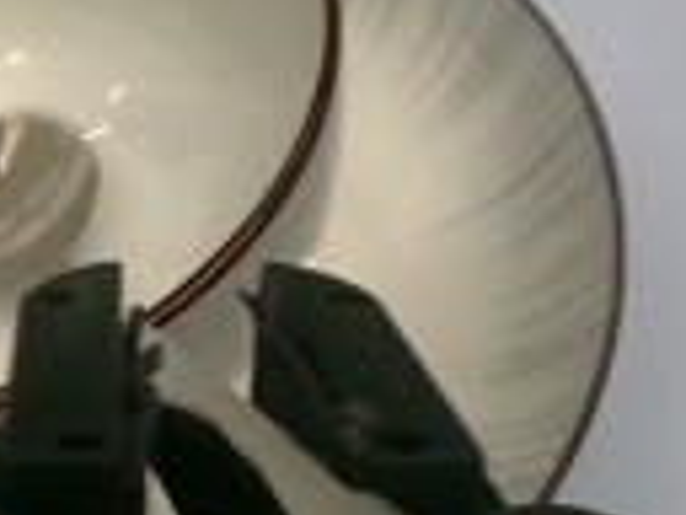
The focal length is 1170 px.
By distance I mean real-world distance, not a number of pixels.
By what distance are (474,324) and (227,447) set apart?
10.5 cm

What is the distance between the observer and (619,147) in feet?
0.743

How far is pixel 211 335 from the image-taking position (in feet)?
0.400

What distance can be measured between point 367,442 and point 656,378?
12.6cm

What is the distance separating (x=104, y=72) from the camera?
0.199 metres

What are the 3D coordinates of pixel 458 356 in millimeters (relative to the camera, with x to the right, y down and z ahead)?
(17, 16, 190)

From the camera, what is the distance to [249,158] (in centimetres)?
18.6

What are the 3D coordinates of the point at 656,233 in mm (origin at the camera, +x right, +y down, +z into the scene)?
(52, -4, 216)

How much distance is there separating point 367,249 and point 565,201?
3.6 cm

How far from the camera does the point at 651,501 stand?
0.190 m

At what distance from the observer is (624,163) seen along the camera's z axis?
0.737 ft

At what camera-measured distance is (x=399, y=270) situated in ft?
0.672

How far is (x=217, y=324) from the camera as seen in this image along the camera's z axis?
4.84 inches

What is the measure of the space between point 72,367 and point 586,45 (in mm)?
171

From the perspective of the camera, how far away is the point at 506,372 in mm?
180

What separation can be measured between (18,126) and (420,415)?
0.130m

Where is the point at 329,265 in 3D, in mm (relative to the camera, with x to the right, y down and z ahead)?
(-3, 2, 206)

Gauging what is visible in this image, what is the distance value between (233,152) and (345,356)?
0.098 metres
